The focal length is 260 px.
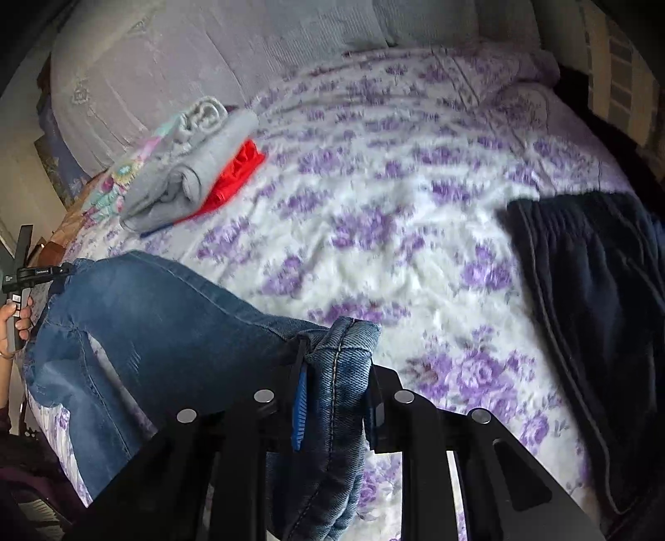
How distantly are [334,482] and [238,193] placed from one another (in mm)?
341

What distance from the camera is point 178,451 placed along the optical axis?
0.047m

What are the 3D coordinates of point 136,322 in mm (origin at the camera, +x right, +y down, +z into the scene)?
(-194, 38, 194)

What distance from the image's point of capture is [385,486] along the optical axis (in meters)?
0.095

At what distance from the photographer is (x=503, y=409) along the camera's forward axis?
102 millimetres

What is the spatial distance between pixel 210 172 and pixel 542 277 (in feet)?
1.171

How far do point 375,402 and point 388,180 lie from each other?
0.234 m

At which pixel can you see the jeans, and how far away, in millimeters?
(158,316), 190 millimeters

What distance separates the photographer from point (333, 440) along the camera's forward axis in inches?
3.37

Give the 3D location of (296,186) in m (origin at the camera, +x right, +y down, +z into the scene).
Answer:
(-0.045, -0.116, 0.288)

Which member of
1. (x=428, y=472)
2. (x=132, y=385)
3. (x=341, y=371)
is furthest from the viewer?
(x=132, y=385)

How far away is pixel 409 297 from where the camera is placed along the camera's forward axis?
0.533 feet

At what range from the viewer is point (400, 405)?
0.072m

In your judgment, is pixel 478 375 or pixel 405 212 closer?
pixel 478 375

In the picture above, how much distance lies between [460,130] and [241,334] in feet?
1.311

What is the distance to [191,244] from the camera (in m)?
0.272

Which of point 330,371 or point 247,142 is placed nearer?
point 330,371

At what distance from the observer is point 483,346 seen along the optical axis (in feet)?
0.420
